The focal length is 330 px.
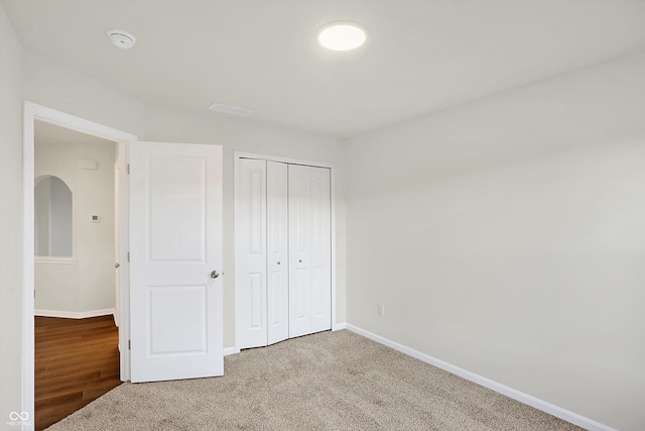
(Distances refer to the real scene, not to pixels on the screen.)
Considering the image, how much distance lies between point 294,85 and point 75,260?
14.1ft

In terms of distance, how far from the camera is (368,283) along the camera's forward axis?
393 centimetres

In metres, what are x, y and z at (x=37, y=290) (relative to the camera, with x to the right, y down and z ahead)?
(-4.19, 1.10, 4.80)

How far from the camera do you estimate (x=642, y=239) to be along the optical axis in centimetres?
201

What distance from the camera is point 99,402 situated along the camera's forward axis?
246 centimetres

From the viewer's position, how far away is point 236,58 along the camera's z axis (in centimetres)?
212

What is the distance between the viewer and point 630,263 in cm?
205

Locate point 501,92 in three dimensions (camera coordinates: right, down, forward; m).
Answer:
(1.45, -1.00, 2.65)

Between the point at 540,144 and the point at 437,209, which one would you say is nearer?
the point at 540,144

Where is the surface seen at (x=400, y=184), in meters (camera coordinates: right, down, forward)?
(0.84, -0.34, 3.52)

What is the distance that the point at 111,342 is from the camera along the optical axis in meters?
3.77

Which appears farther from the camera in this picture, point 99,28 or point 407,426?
point 407,426

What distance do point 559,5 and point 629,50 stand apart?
84 cm

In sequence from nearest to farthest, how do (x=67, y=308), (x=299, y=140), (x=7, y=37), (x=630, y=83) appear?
(x=7, y=37) < (x=630, y=83) < (x=299, y=140) < (x=67, y=308)

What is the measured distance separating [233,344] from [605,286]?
3178 millimetres

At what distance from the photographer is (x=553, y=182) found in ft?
7.78

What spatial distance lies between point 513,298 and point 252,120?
2945 mm

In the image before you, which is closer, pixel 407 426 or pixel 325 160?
pixel 407 426

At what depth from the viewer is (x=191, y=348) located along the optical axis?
287cm

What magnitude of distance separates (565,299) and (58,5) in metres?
3.51

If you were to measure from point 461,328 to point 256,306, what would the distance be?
6.79 feet

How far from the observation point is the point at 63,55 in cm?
209

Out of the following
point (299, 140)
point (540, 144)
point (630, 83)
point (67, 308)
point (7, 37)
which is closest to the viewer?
point (7, 37)
